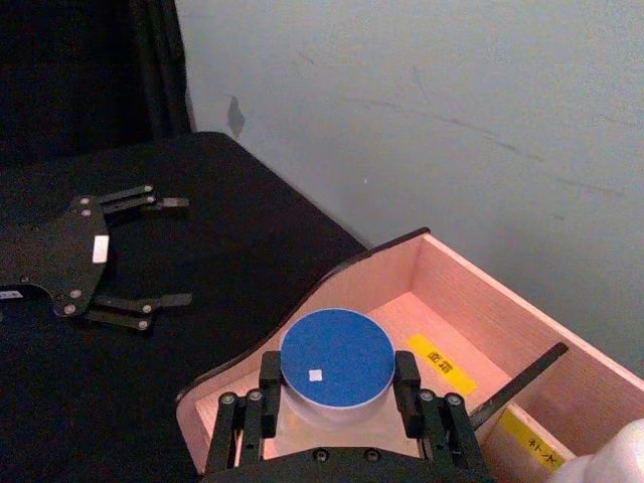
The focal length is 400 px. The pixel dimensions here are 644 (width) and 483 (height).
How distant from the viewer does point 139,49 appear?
737mm

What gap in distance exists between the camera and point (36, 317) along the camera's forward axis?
14.87 inches

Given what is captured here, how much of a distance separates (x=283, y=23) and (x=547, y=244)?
39.3 centimetres

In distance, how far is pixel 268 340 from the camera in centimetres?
23.8

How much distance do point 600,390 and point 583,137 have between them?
0.157 meters

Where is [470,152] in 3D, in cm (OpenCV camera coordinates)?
(12.6, -7.5, 32.9)

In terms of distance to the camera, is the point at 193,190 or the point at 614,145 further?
the point at 193,190

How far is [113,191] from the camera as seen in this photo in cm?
56.6

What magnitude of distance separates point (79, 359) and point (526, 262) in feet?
1.272

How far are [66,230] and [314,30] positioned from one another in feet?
1.097

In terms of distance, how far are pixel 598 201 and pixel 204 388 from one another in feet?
0.907

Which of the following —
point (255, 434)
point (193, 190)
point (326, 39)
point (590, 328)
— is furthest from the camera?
point (193, 190)

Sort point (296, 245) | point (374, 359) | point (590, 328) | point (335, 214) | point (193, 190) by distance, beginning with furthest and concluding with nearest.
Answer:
1. point (193, 190)
2. point (335, 214)
3. point (296, 245)
4. point (590, 328)
5. point (374, 359)

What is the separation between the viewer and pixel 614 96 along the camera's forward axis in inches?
9.21

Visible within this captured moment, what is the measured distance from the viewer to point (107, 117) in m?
0.764

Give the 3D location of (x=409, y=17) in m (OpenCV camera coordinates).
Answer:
(0.076, -0.190, 0.333)

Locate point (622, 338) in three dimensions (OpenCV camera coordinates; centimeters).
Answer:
(21.4, 6.8, 27.7)

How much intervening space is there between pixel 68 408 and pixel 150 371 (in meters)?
0.063

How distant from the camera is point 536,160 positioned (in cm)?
28.5

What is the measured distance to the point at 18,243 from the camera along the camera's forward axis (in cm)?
24.4

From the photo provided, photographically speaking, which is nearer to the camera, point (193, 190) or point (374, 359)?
point (374, 359)

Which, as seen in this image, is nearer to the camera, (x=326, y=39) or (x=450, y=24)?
(x=450, y=24)

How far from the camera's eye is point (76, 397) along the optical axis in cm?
31.5
